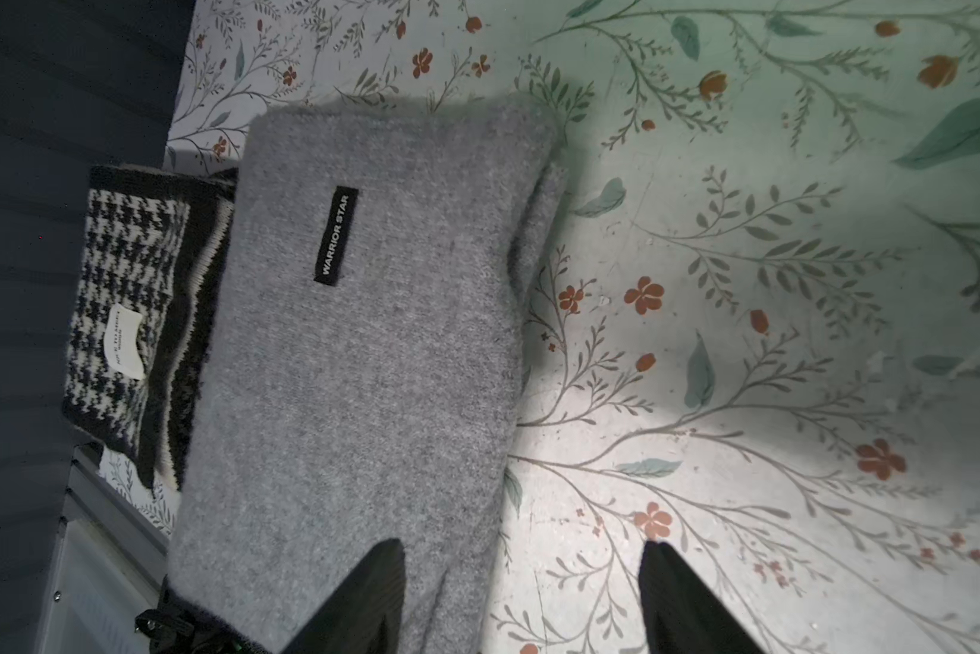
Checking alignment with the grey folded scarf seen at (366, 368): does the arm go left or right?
Left.
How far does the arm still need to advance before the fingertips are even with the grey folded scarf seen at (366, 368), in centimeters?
10.7 cm.
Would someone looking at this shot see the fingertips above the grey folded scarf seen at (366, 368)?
No.
